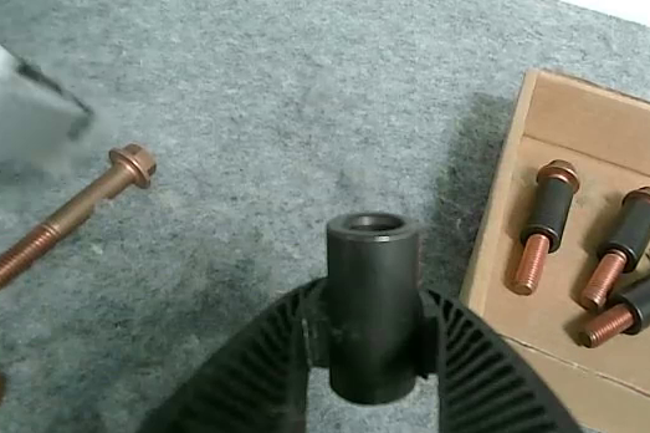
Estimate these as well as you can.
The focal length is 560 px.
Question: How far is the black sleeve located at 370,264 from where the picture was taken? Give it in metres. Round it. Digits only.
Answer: 0.11

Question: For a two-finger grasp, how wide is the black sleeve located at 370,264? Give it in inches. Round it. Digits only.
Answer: 1

